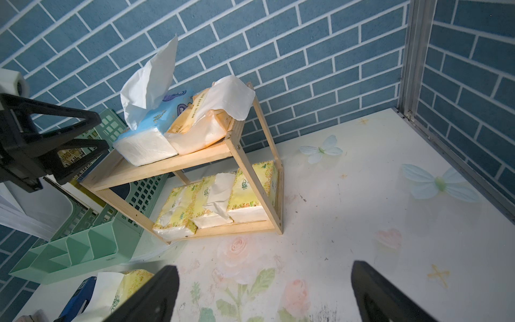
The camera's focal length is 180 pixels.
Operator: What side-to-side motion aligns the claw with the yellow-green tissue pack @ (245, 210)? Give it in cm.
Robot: 3 centimeters to the left
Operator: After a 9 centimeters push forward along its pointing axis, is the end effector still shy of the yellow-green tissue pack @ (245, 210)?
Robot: yes
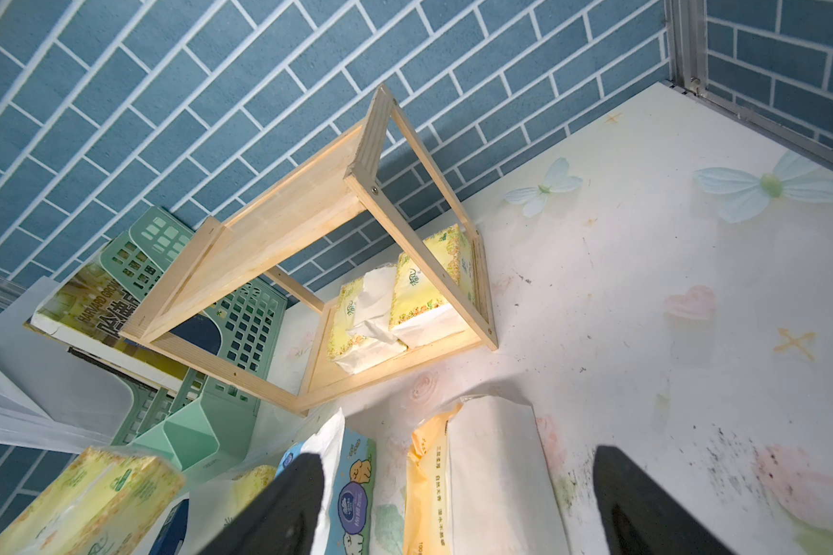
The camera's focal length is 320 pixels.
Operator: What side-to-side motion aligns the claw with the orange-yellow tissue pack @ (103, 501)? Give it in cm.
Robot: 27 centimeters to the left
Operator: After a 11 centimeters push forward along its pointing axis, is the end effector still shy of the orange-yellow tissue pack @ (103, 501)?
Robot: no
